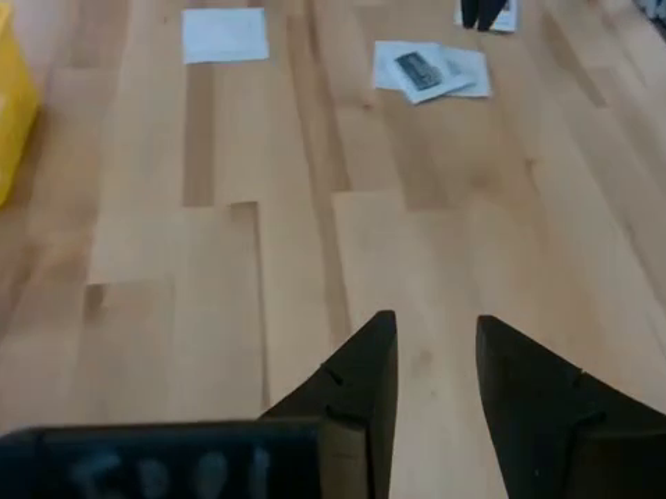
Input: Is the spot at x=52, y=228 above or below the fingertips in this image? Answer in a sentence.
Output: In the image, the spot at x=52, y=228 is above the fingertips.
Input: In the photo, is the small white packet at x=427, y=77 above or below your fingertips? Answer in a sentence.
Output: The small white packet at x=427, y=77 appears above the fingertips in the photo.
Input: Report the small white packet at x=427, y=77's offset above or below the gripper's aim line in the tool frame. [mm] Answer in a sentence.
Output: The gripper's vertical error to the small white packet at x=427, y=77, expressed in its own frame, is 65 mm up.
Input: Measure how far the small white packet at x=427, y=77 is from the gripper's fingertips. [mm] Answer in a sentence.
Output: The small white packet at x=427, y=77 lies roughly 273 mm from the fingertips.
